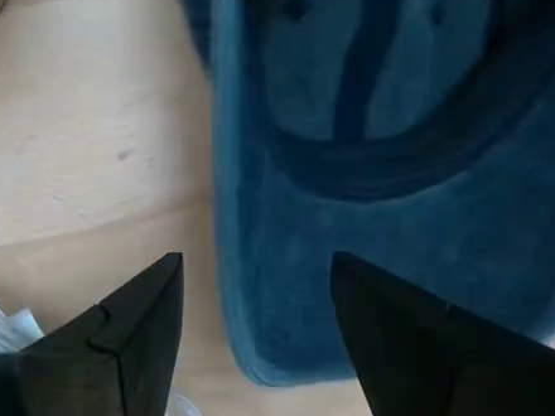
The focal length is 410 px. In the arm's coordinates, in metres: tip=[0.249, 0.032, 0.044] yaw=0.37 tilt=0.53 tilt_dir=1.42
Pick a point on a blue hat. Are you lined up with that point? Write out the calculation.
Blue hat: pixel (406, 122)
Going straight down, the gripper lands at: (245, 263)
Error right in the image ≈ 0.088 m
Error up in the image ≈ 0.057 m
Image right, in the arm's axes = (cos(yaw), sin(yaw)) = (cos(0.37), sin(0.37)) = (0.932, 0.362)
Image up, in the arm's axes = (-sin(yaw), cos(yaw)) = (-0.362, 0.932)
Move = error right · image right + error up · image up = 0.088 · (0.932, 0.362) + 0.057 · (-0.362, 0.932) = (0.061, 0.085) m
Goal = tip + move = (0.249, 0.032) + (0.061, 0.085) = (0.310, 0.117) m
Length of the move = √(0.061² + 0.085²) = 0.105 m
Lined up (within 0.02 m)? 0.105 ≥ 0.02, so no
